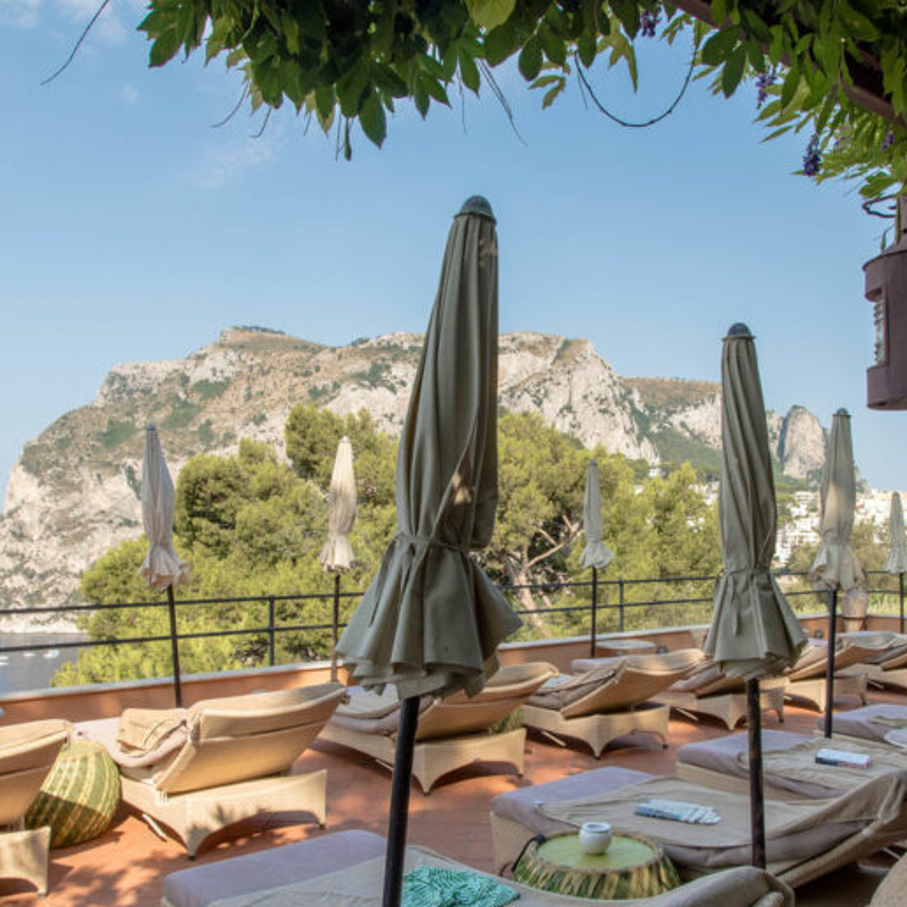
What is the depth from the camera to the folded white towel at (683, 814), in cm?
347.3
